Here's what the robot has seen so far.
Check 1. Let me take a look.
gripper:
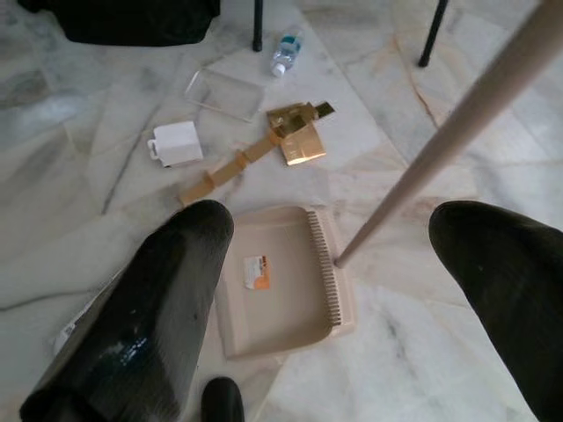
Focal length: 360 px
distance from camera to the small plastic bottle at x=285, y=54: 32.4 inches
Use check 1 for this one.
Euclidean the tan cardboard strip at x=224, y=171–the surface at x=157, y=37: 14.6 inches
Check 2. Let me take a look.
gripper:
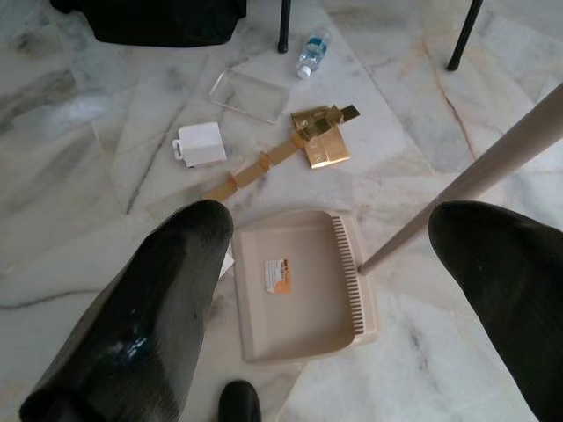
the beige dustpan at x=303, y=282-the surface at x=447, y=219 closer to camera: the surface at x=447, y=219
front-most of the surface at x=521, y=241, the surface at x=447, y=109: the surface at x=521, y=241
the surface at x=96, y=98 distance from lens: 31.5 inches
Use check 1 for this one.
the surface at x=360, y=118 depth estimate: 31.9 inches
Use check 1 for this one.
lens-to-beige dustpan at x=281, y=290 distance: 25.4 inches
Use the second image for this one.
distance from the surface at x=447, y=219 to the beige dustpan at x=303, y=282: 22.4 inches
